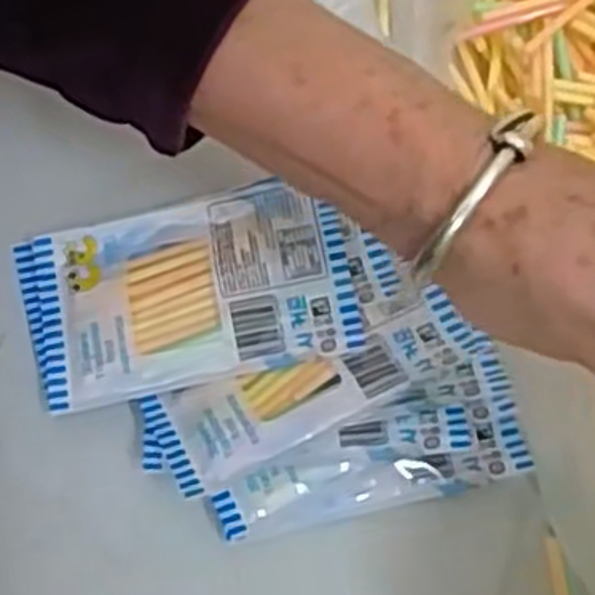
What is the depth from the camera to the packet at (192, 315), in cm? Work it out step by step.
Edge pixels: (28, 332), (371, 250)
Physical size across the view ≈ 11.8 cm
Size in the image = √((371 - 28)² + (332 - 250)²) = 353 px
Focal length ≈ 1060 px
Depth = focal length · physical size / size in the image = 1060 · 11.8 / 353 = 35.4 cm
